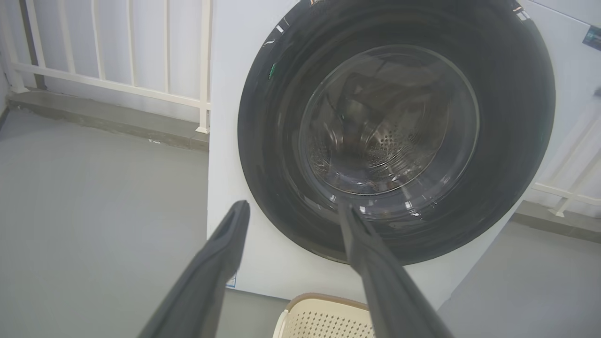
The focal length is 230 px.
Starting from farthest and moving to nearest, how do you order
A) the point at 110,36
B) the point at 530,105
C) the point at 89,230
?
the point at 110,36 > the point at 89,230 > the point at 530,105

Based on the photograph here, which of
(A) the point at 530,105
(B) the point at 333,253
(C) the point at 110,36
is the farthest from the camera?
(C) the point at 110,36

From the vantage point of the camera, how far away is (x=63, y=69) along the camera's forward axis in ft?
3.32

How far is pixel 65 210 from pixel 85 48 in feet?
2.51

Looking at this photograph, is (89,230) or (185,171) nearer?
(89,230)

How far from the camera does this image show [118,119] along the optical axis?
3.446ft

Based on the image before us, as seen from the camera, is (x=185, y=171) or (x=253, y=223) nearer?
(x=253, y=223)

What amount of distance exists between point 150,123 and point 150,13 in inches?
18.56

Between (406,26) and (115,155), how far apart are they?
1158 millimetres

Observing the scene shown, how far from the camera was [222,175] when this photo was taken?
0.41 meters

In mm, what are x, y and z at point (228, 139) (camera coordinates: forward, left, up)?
(385, 120, 40)

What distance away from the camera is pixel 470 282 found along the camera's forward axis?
2.445 ft

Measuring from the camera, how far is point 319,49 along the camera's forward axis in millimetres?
300

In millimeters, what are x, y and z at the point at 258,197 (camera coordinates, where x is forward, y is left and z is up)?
(394, 71, -59)

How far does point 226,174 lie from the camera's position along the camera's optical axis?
16.23 inches

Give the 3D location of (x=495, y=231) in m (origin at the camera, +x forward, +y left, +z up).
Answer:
(0.435, -0.381, -0.133)

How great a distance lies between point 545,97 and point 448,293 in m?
0.44

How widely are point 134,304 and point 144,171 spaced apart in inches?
22.70

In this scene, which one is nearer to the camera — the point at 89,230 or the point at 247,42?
the point at 247,42

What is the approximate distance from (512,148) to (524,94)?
0.263 ft

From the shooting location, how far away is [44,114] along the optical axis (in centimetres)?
104.5

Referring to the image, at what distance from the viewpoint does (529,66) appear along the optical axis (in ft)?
0.93

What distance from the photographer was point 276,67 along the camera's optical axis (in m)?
0.31
